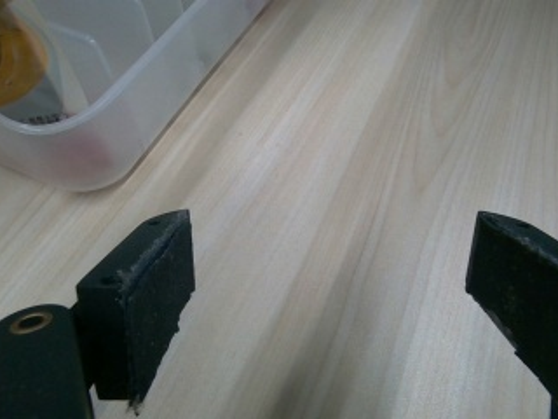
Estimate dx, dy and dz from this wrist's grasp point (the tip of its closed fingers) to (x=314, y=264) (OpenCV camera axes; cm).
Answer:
(0.0, 1.6, 4.7)

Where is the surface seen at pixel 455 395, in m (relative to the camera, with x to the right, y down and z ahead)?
(0.065, 0.068, 0.135)

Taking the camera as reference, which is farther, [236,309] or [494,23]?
[494,23]

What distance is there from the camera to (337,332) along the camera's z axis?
0.146 metres

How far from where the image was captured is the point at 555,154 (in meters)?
0.194

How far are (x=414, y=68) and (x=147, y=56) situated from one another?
156 millimetres

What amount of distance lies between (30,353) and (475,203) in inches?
7.09

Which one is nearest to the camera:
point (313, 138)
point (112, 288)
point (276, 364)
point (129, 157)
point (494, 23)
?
point (112, 288)

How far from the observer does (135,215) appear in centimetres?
16.9

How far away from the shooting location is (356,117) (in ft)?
0.667

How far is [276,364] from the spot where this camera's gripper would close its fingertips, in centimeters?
5.9

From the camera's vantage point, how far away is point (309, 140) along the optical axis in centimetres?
19.4

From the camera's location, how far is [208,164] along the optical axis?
0.184 meters

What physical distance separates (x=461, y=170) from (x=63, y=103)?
17.9 cm

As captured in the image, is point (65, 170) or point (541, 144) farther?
point (541, 144)

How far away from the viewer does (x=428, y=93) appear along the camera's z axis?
215 millimetres

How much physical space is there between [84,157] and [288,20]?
0.165 metres

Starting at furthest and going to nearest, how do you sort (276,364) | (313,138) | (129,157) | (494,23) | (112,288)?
(494,23)
(313,138)
(129,157)
(276,364)
(112,288)

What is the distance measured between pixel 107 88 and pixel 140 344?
0.105 meters

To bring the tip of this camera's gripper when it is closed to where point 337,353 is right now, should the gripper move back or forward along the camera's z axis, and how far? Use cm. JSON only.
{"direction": "forward", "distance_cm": 2.9}

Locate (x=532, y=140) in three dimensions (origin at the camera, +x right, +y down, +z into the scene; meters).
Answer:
(0.139, -0.038, 0.199)

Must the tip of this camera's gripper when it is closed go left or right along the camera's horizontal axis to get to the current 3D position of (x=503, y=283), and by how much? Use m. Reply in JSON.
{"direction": "right", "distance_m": 0.032}

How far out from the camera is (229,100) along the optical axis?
20.6 centimetres

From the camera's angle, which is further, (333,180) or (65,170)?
(333,180)

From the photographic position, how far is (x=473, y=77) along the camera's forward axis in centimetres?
22.3

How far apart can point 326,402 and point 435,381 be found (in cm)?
4.1

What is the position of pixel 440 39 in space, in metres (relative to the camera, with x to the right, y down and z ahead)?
(0.105, -0.111, 0.241)
